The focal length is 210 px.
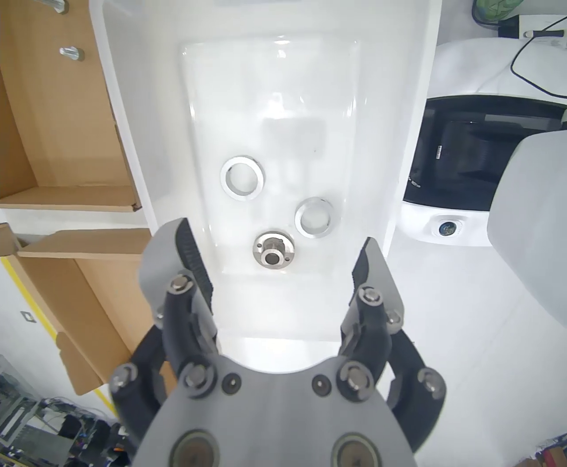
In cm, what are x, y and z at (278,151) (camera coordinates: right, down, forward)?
(0.3, -9.4, 23.2)

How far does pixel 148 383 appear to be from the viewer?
0.220 feet

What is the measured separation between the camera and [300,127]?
0.219 metres

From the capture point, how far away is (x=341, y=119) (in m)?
0.211

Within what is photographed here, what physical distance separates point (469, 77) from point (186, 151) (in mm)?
671

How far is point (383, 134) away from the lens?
0.696 feet

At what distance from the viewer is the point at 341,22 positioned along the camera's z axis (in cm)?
17.6

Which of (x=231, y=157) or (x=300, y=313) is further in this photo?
(x=300, y=313)

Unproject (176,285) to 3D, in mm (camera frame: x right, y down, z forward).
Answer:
(-40, 20, 84)

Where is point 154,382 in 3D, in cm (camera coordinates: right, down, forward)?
(-4.1, 4.9, 6.9)

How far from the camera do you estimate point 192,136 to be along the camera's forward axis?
0.762 ft

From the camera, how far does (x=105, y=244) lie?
0.837 ft

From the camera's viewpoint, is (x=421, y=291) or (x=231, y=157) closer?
(x=231, y=157)

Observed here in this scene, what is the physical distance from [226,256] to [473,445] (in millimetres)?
3921

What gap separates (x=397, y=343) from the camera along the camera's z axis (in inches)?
3.10

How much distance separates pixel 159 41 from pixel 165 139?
0.093 meters

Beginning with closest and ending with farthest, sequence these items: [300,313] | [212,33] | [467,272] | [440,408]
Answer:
[440,408] < [212,33] < [300,313] < [467,272]

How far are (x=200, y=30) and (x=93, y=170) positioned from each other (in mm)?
208

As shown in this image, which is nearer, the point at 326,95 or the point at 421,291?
the point at 326,95

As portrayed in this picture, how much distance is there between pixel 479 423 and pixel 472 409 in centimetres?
42.1

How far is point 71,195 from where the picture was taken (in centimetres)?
23.5

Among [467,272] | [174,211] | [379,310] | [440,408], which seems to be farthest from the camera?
[467,272]

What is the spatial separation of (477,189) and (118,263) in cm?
90.1
